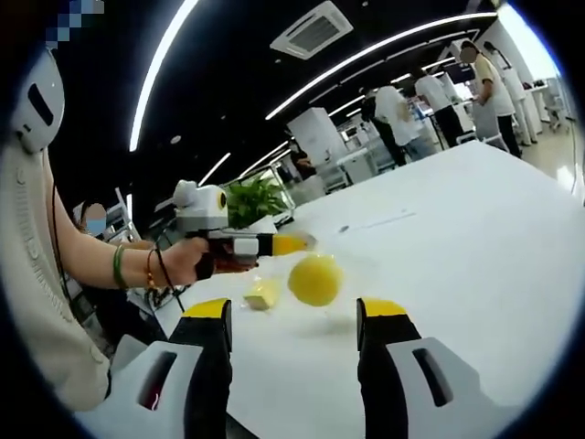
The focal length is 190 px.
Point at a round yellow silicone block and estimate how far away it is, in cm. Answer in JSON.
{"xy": [315, 278], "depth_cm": 25.3}
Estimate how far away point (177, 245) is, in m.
0.232
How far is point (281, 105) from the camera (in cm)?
399.7
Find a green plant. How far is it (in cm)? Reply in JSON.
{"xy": [254, 200], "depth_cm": 88.6}
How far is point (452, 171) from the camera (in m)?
0.519
